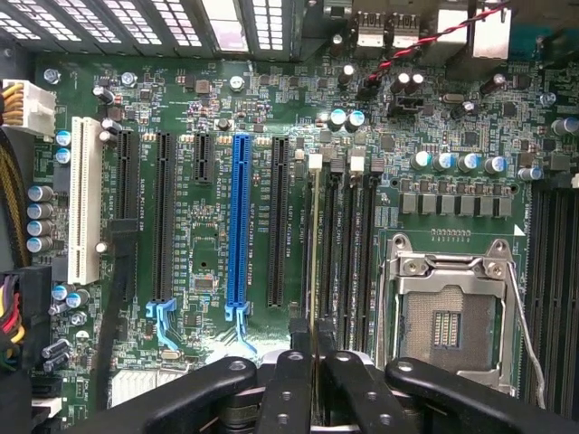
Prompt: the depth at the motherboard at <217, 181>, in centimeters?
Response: 19.5 centimeters

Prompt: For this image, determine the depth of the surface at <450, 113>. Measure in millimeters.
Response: 193 millimeters

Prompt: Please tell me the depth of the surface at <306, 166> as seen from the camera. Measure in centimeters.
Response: 19.4 centimeters

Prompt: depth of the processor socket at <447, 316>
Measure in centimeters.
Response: 19.5 centimeters

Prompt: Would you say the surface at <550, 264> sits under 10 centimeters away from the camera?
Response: nope

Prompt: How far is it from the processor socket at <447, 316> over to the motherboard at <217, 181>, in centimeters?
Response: 14.7 centimeters

